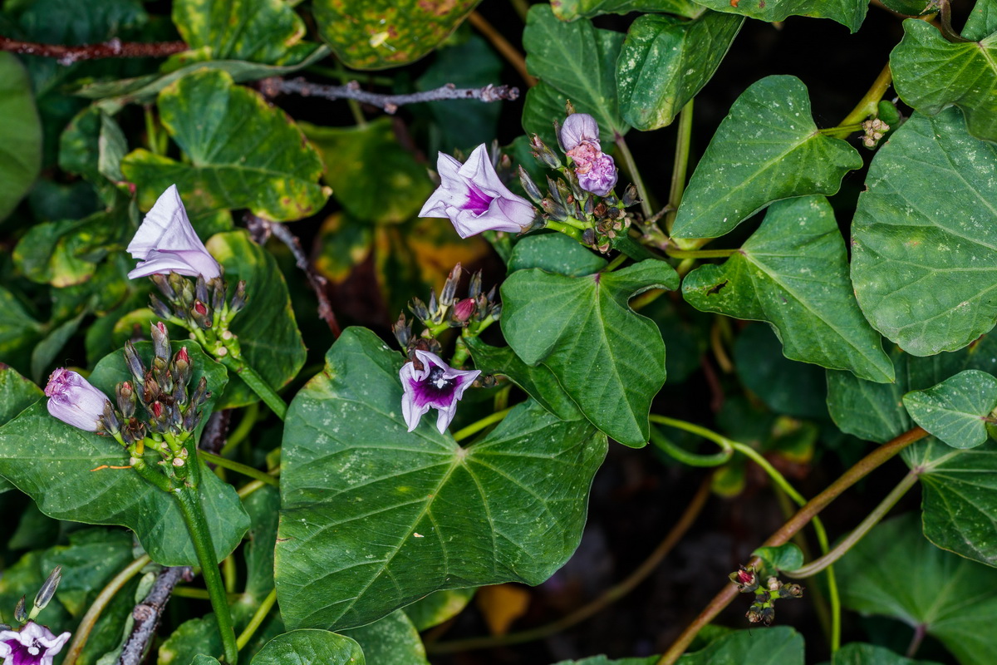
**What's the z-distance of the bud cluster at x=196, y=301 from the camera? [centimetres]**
33.7 cm from the camera.

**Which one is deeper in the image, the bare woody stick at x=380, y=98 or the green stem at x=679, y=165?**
The bare woody stick lies farther out.

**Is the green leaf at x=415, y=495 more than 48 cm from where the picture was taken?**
no

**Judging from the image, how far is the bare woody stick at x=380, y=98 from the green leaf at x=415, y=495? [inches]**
The distance is about 6.5 in.

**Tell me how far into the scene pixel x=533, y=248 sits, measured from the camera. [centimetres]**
Around 34.3 cm.

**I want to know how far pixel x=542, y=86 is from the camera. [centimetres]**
I'd say 36.5 cm.

